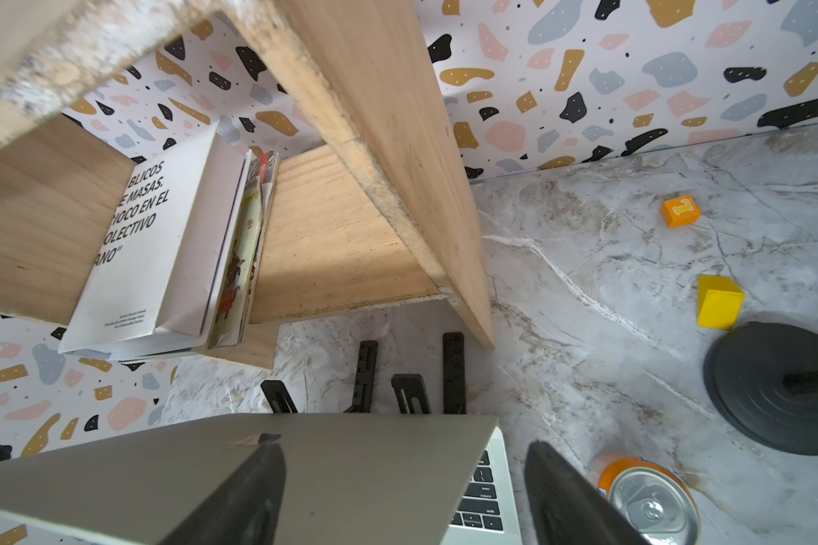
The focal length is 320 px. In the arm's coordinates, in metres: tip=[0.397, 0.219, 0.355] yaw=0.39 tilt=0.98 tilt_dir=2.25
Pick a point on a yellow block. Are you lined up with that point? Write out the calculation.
Yellow block: at (720, 295)
Where the gripper would land if lowered vertically: (505, 452)
Error right in the image ≈ 0.226 m
Error up in the image ≈ 0.140 m
Image right, in the arm's axes = (cos(yaw), sin(yaw)) = (cos(0.39), sin(0.39)) = (0.925, 0.380)
Image up, in the arm's axes = (-sin(yaw), cos(yaw)) = (-0.380, 0.925)
Move = error right × image right + error up × image up = 0.226 × (0.925, 0.380) + 0.140 × (-0.380, 0.925) = (0.156, 0.215) m
Target = tip + move = (0.397, 0.219) + (0.156, 0.215) = (0.553, 0.434) m
Distance to move = √(0.156² + 0.215²) = 0.266 m
Lined up (within 0.02 m)? 0.266 ≥ 0.02, so no
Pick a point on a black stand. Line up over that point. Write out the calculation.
Black stand: at (777, 389)
Where the gripper would land if lowered vertically: (505, 452)
Error right in the image ≈ 0.239 m
Error up in the image ≈ 0.051 m
Image right, in the arm's axes = (cos(yaw), sin(yaw)) = (cos(0.39), sin(0.39)) = (0.925, 0.380)
Image up, in the arm's axes = (-sin(yaw), cos(yaw)) = (-0.380, 0.925)
Move = error right × image right + error up × image up = 0.239 × (0.925, 0.380) + 0.051 × (-0.380, 0.925) = (0.202, 0.138) m
Target = tip + move = (0.397, 0.219) + (0.202, 0.138) = (0.599, 0.357) m
Distance to move = √(0.202² + 0.138²) = 0.245 m
Already lined up (within 0.02 m)? 0.245 ≥ 0.02, so no
